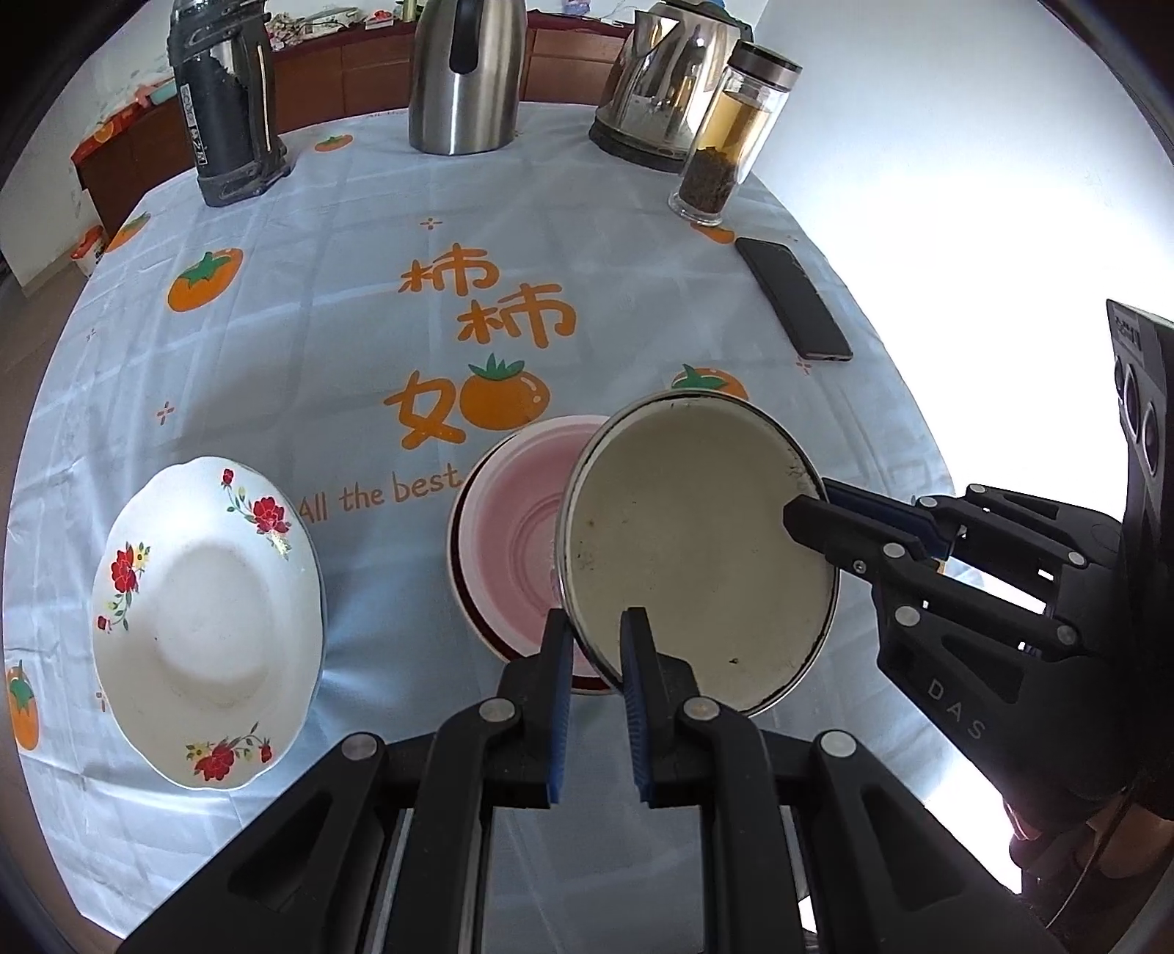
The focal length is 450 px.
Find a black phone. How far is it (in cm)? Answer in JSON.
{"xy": [784, 282], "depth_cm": 38.5}
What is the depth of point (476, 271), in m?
0.314
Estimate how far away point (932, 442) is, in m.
0.369
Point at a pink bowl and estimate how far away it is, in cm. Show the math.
Pixel: (503, 521)
Endpoints: (486, 641), (539, 422)
Apparent span = sqrt((539 - 486)**2 + (641 - 422)**2) = 225 px
Actual span ~ 9.8 cm
Distance from the camera = focal length * actual span / apparent span = 450 * 9.8 / 225 = 19.6 cm
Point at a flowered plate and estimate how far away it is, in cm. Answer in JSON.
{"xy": [250, 664], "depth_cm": 17.8}
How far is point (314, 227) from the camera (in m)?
0.307
